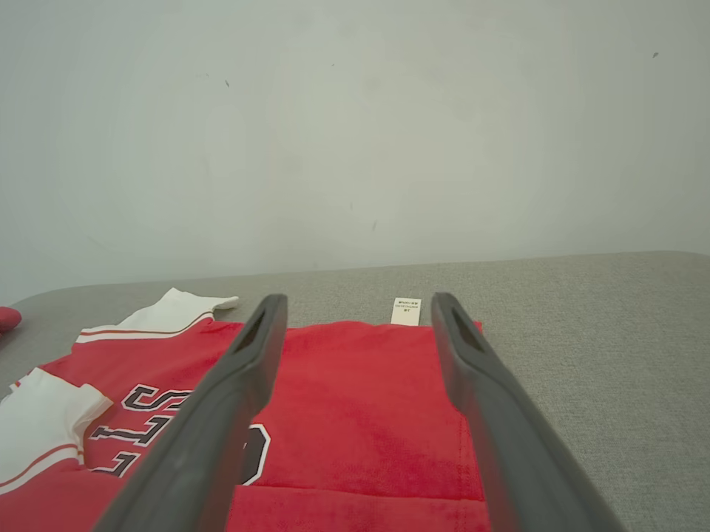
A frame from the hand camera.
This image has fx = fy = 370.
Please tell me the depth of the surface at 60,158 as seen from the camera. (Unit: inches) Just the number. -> 25.3
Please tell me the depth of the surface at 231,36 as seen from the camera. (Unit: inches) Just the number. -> 19.3
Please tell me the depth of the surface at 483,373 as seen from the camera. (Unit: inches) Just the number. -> 3.1
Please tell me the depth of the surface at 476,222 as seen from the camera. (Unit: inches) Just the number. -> 21.7
